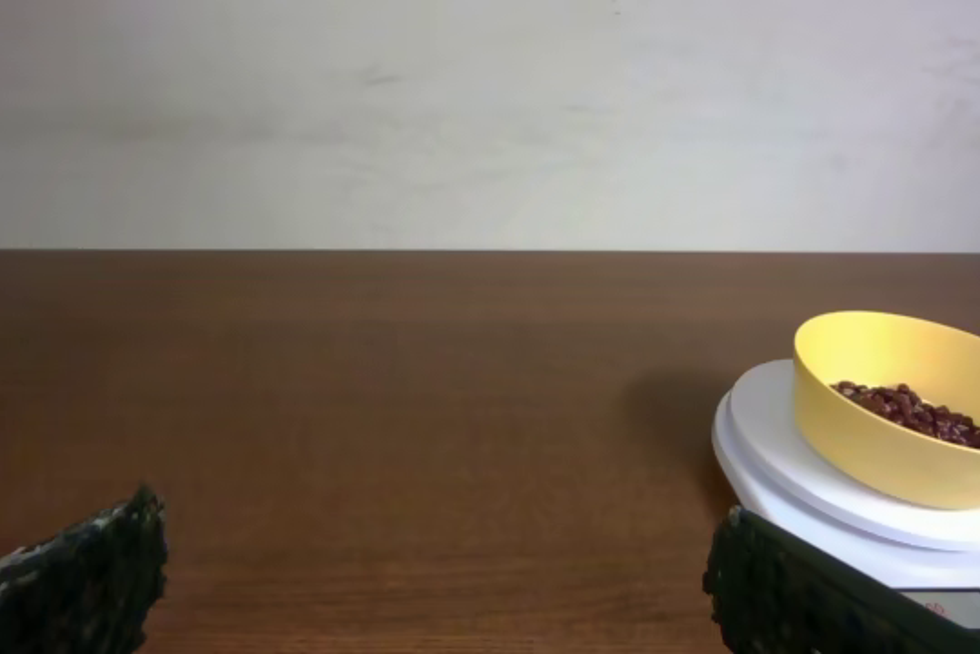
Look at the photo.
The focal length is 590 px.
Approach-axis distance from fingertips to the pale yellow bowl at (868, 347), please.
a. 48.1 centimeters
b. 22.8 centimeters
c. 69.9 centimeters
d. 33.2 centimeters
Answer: b.
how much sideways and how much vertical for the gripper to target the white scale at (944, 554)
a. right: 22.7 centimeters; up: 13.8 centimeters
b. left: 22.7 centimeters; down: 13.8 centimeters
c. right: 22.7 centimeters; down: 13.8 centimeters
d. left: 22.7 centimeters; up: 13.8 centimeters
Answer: c.
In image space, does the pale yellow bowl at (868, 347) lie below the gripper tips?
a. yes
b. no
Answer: b.
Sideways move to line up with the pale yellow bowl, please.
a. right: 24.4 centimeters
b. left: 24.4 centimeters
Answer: a.
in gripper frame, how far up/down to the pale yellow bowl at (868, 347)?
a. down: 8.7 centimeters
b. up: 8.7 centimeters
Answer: a.
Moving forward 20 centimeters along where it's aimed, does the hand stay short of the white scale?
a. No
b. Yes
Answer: a.
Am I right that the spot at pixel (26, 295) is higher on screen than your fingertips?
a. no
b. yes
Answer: b.
